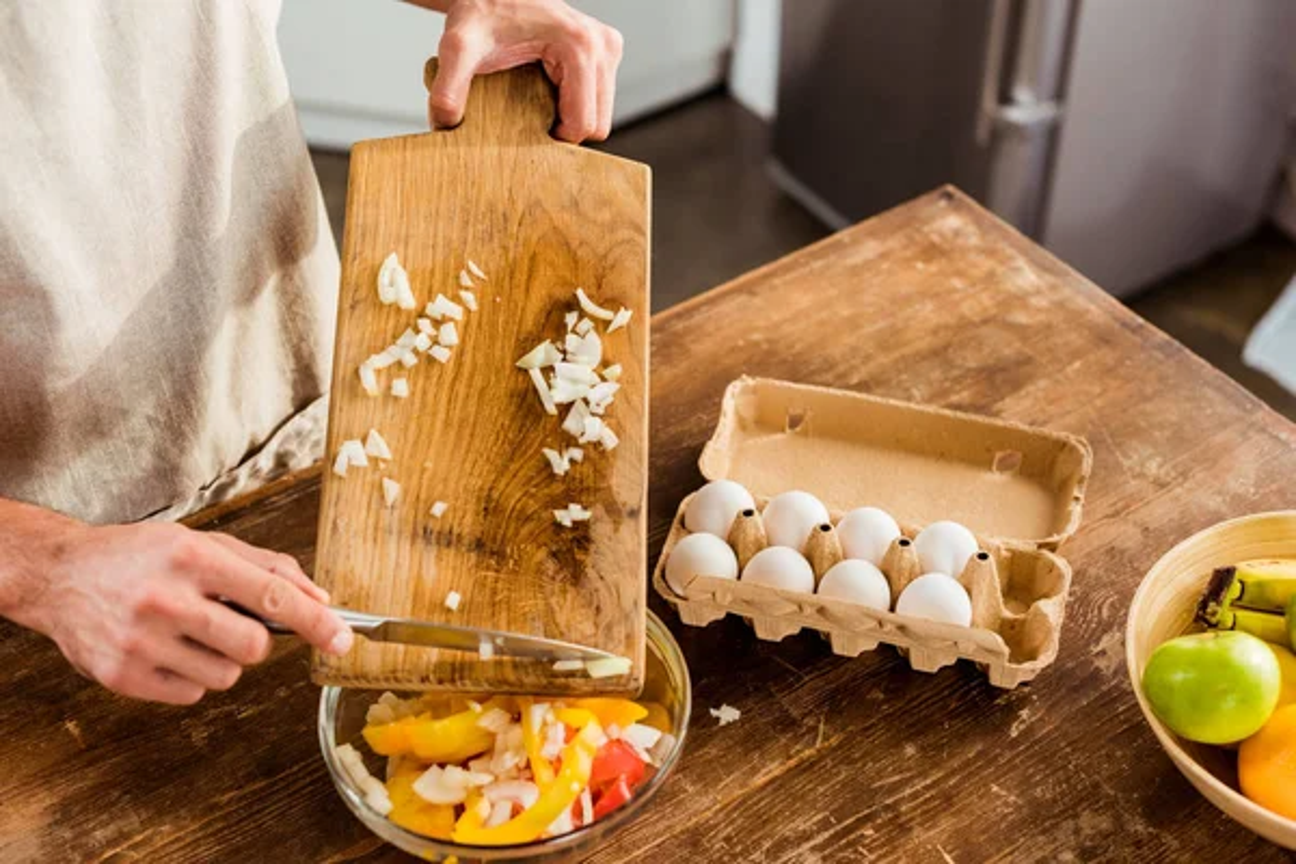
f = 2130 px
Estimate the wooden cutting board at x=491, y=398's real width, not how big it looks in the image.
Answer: 18 centimeters
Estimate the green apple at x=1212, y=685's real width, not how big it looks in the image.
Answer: 7 centimeters
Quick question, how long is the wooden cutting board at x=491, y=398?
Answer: 36 centimeters
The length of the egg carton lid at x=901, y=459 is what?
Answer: 24 centimeters
